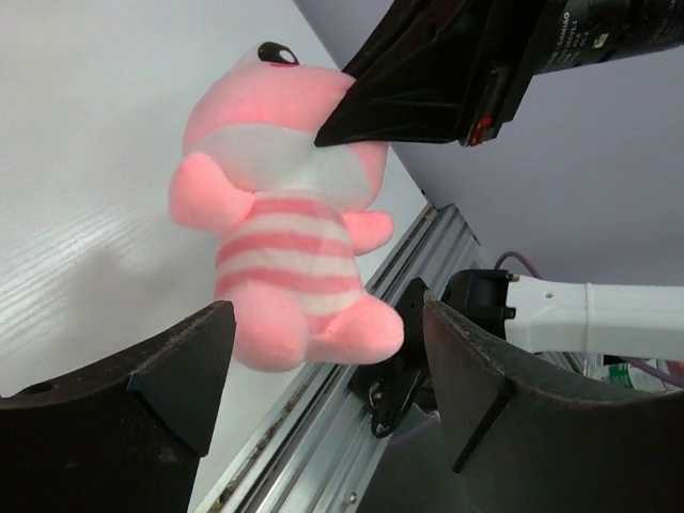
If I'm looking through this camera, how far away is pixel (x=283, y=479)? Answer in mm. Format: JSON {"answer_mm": 354}
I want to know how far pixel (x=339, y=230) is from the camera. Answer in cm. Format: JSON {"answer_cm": 22.2}
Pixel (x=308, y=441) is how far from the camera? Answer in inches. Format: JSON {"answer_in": 15.0}
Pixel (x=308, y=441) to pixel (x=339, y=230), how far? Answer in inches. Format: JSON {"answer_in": 9.6}
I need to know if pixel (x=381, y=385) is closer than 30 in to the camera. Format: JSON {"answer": true}
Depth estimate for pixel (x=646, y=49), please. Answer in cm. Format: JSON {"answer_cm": 21.4}
